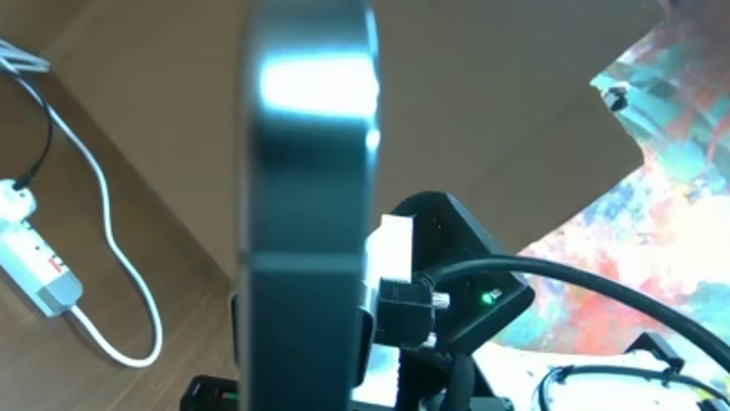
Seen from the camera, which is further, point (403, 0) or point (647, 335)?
point (403, 0)

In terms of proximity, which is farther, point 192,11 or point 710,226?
point 710,226

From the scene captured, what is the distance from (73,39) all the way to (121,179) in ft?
0.874

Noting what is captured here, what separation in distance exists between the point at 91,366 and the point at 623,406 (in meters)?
0.496

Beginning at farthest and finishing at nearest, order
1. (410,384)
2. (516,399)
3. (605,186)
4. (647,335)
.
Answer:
1. (605,186)
2. (647,335)
3. (516,399)
4. (410,384)

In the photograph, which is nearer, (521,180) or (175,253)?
(175,253)

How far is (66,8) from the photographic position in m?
0.916

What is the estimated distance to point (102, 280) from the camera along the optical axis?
70.2 cm

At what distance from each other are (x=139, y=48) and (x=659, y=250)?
2236mm

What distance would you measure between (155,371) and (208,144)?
42.9cm

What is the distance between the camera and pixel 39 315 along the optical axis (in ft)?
1.865

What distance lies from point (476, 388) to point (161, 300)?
0.568 m

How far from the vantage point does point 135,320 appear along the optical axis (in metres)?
0.708

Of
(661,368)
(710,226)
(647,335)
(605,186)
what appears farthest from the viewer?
(710,226)

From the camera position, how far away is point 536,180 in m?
0.976

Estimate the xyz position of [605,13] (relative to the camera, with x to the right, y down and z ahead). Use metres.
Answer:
(0.348, -0.281, 0.925)

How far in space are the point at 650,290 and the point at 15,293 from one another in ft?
8.176

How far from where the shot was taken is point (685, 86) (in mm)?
2408

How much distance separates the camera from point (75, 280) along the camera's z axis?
621mm

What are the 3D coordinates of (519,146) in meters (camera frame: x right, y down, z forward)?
(0.238, -0.092, 0.966)

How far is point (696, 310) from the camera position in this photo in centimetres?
252.5

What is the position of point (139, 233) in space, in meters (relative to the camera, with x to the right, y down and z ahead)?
(-0.339, 0.042, 0.851)

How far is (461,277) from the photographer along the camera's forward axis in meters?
0.258
